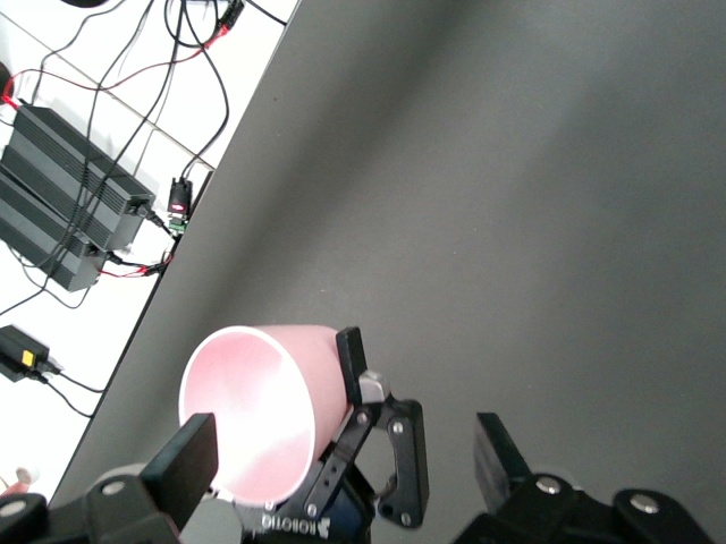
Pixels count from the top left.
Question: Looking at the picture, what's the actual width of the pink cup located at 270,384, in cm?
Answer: Probably around 8.6 cm.

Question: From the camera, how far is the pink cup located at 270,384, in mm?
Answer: 261 mm from the camera.

